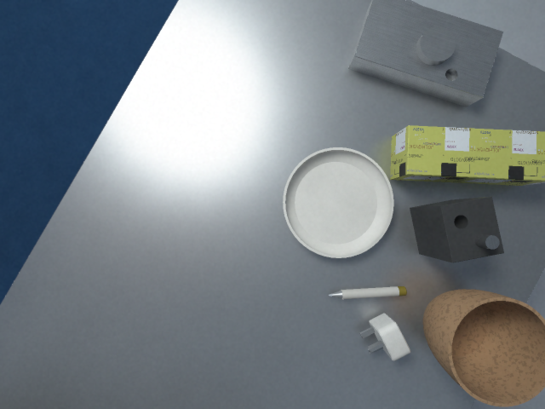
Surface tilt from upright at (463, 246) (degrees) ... 90
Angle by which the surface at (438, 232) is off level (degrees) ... 90
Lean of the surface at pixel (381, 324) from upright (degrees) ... 2
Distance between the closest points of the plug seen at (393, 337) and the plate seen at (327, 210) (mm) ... 84
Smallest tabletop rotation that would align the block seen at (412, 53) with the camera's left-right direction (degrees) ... 18
